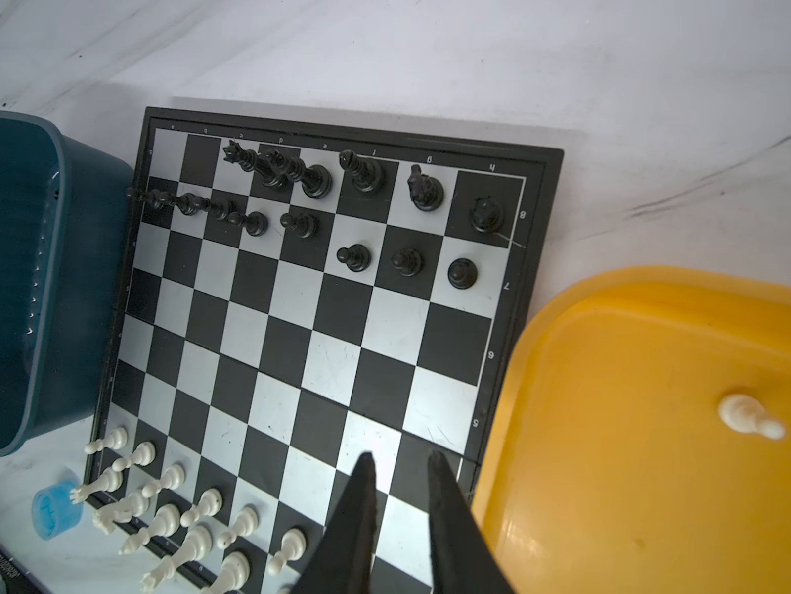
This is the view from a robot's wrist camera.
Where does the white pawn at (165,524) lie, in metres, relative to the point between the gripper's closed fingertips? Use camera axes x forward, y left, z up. (0.145, 0.167, -0.115)
